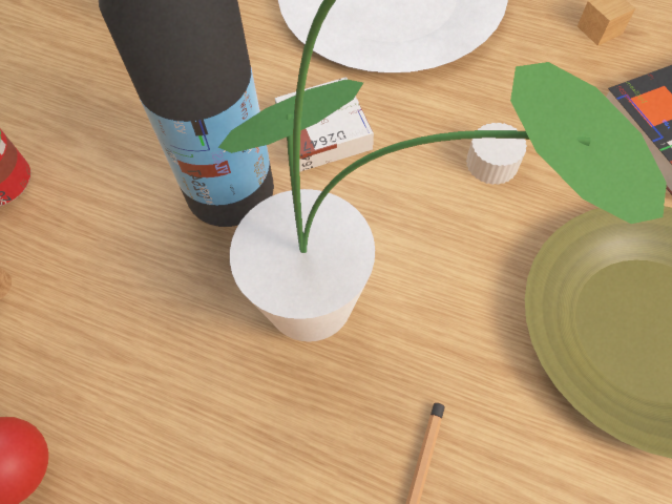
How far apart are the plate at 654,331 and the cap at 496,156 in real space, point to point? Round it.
20 cm
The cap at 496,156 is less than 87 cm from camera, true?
yes
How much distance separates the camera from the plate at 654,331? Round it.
51 cm
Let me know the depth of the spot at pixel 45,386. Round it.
50 cm
